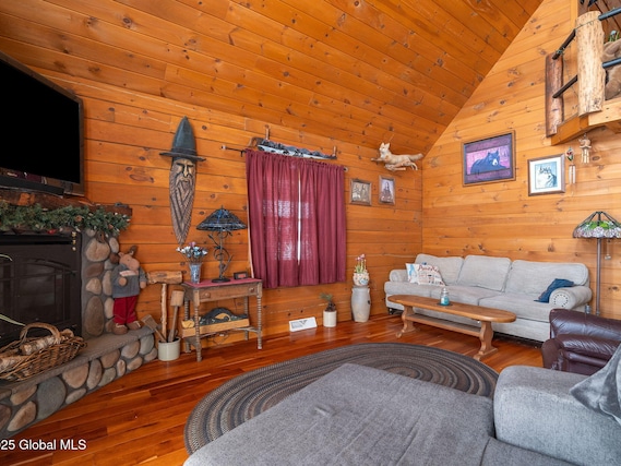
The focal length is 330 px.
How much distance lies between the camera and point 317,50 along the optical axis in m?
3.16

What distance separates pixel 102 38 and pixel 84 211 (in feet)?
4.30

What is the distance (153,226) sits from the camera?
3085 mm

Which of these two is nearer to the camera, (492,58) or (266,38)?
(266,38)

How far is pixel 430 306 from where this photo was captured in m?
3.25

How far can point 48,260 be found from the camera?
92.2 inches

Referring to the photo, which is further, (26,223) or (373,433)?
(26,223)

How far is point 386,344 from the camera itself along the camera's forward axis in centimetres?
331

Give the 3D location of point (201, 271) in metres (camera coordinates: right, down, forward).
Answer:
(-1.09, 0.38, 3.33)

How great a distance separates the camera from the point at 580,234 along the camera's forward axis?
10.4 feet

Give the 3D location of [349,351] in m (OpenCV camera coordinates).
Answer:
(0.38, 1.13, 3.08)

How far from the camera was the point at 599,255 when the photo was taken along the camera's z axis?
3225 mm

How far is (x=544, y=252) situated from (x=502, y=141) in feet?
5.01

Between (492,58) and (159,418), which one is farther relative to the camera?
(492,58)

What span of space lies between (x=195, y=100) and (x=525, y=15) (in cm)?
397

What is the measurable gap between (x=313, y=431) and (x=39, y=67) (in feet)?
10.4

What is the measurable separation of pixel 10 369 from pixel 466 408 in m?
2.33

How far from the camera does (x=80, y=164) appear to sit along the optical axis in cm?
264

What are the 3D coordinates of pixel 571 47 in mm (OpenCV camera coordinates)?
(2869, -2038, 3466)

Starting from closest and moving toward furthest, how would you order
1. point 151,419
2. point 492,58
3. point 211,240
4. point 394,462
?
point 394,462 < point 151,419 < point 211,240 < point 492,58

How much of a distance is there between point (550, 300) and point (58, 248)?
4.19m

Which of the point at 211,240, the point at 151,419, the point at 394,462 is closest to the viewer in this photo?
the point at 394,462

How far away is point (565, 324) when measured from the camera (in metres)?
1.86
